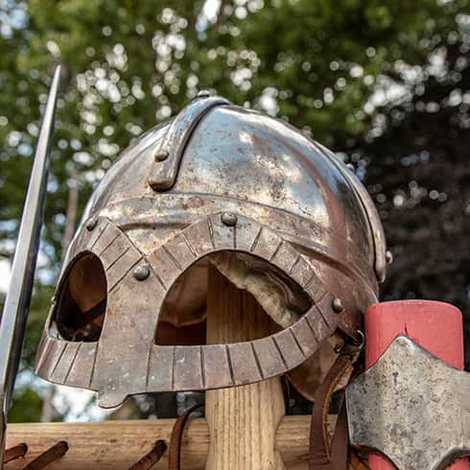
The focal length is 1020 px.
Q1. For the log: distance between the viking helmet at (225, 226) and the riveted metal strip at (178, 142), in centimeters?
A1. 8.7 centimeters.

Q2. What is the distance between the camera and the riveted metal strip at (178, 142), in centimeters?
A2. 76.3 centimeters.

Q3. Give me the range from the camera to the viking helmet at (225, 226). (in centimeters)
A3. 71.7 centimeters.

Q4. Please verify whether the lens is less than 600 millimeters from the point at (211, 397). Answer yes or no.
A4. No.

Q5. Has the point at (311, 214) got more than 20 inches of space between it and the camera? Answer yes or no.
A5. Yes.

